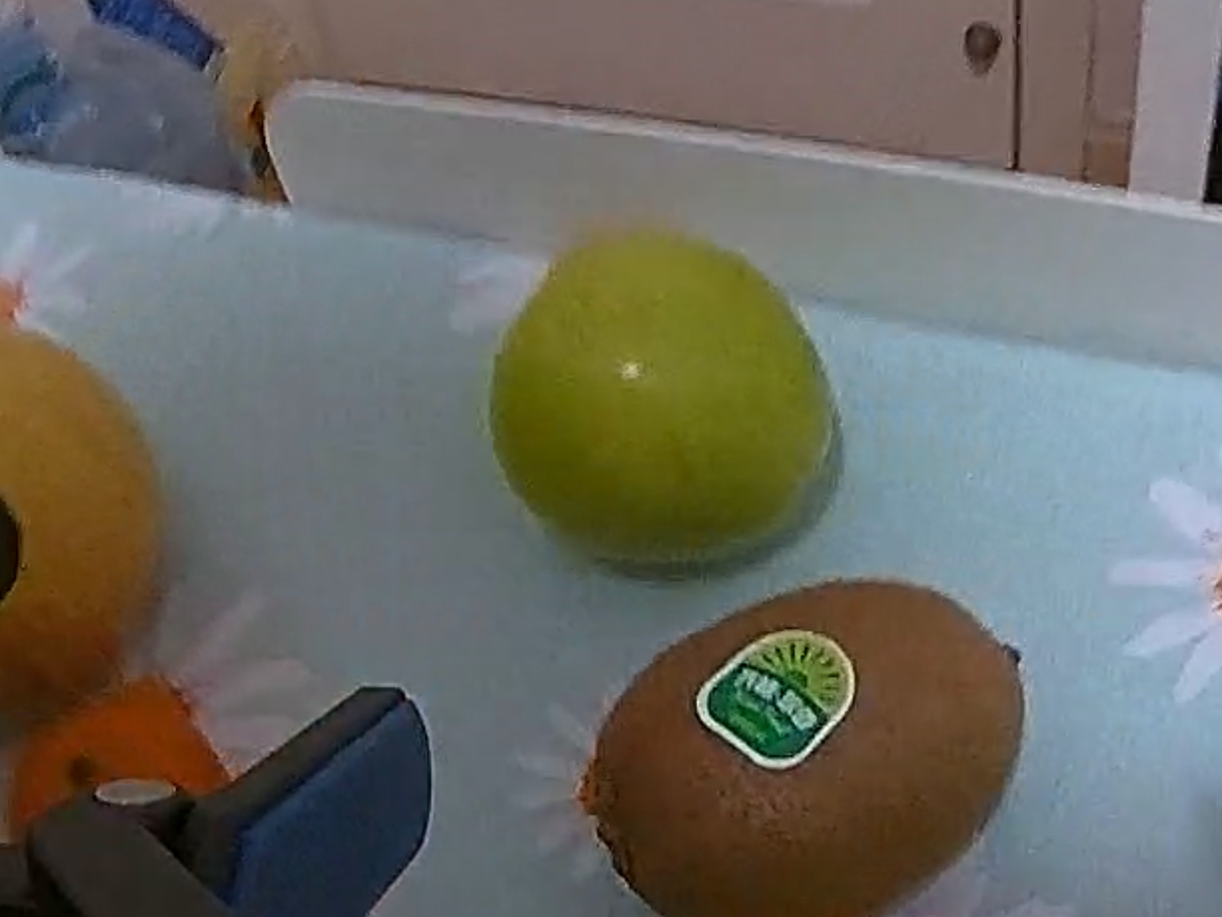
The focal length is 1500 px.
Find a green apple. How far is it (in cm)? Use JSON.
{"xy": [659, 400], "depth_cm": 23.0}
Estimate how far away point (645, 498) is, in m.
0.234
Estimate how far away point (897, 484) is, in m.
0.267
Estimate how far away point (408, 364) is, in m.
0.295
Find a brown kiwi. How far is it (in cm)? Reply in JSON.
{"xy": [809, 784], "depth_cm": 19.3}
